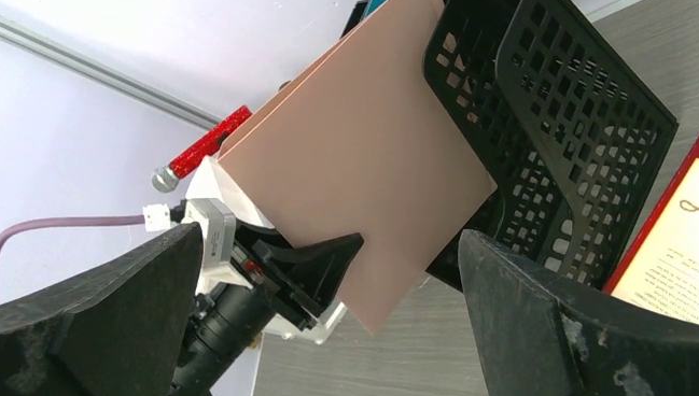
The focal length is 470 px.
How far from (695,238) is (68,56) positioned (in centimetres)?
101.2

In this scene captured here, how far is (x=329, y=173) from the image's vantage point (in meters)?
0.393

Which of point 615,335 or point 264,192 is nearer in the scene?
point 615,335

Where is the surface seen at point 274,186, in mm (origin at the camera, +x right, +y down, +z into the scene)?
(-61, -9, 371)

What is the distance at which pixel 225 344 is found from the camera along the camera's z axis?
1.258ft

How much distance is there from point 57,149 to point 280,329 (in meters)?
0.543

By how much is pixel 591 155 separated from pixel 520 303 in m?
0.375

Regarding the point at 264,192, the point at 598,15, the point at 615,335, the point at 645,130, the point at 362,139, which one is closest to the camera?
the point at 615,335

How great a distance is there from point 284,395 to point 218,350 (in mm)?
525

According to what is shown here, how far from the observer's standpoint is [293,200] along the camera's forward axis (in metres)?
0.385

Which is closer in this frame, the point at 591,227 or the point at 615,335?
the point at 615,335

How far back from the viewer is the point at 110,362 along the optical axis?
0.298 ft

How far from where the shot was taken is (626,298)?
0.456 m

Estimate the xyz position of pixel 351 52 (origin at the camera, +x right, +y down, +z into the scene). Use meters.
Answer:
(0.001, -0.116, 0.368)

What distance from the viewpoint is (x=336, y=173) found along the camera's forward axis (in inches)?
15.63

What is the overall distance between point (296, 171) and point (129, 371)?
0.284 m

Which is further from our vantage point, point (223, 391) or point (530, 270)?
point (223, 391)

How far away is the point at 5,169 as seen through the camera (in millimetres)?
797

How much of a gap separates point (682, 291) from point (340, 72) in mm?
353

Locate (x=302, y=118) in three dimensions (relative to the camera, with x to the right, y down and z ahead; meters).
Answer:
(-0.038, -0.062, 0.364)

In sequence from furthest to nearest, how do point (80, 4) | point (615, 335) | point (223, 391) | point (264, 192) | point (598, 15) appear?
point (223, 391), point (80, 4), point (598, 15), point (264, 192), point (615, 335)

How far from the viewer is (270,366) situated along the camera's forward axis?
0.916 meters

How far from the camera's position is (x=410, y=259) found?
1.567 feet
